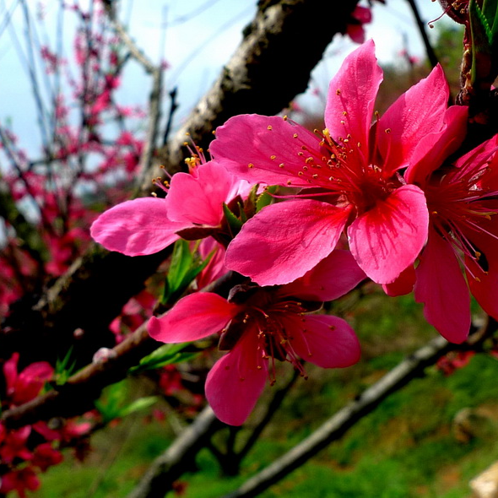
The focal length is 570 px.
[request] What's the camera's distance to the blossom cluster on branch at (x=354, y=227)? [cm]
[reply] 9 cm
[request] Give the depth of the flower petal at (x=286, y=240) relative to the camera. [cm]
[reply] 9 cm
